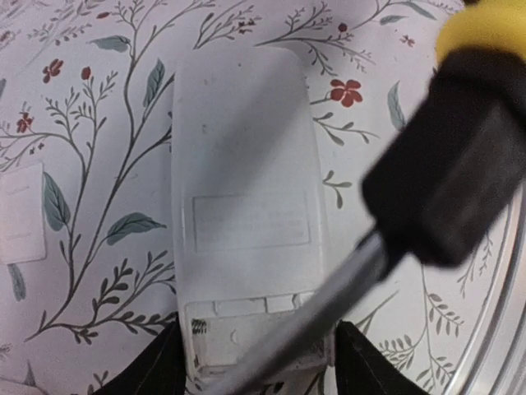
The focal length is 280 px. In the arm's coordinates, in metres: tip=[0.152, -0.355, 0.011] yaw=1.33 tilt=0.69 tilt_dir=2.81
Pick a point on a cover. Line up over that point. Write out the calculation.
Cover: at (20, 212)
Spot straight below the gripper: (261, 335)
Offset right in the image: about -0.119 m
Offset up in the image: about 0.044 m
Image right, in the arm's axes = (cos(yaw), sin(yaw)) = (cos(1.33), sin(1.33)) = (0.238, 0.971)
Image up, in the arm's axes = (-sin(yaw), cos(yaw)) = (-0.971, 0.238)
Move = offset right * image right + offset up * image up = -0.119 * (0.238, 0.971) + 0.044 * (-0.971, 0.238) = (-0.071, -0.105) m
Goal = tip + move = (0.152, -0.355) + (-0.071, -0.105) = (0.081, -0.460) m
Distance to move = sqrt((-0.071)^2 + (-0.105)^2) = 0.127 m
Already lined up (within 0.02 m)? 0.127 >= 0.02, so no
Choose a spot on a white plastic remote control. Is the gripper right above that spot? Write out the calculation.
White plastic remote control: at (242, 164)
Spot straight below the gripper: (261, 335)
Offset right in the image: about -0.008 m
Offset up in the image: about 0.060 m
Image right, in the arm's axes = (cos(yaw), sin(yaw)) = (cos(1.33), sin(1.33)) = (0.238, 0.971)
Image up, in the arm's axes = (-sin(yaw), cos(yaw)) = (-0.971, 0.238)
Move = offset right * image right + offset up * image up = -0.008 * (0.238, 0.971) + 0.060 * (-0.971, 0.238) = (-0.060, 0.007) m
Goal = tip + move = (0.152, -0.355) + (-0.060, 0.007) = (0.092, -0.348) m
Distance to move = sqrt((-0.060)^2 + 0.007^2) = 0.060 m
Lined up (within 0.02 m)? 0.060 >= 0.02, so no
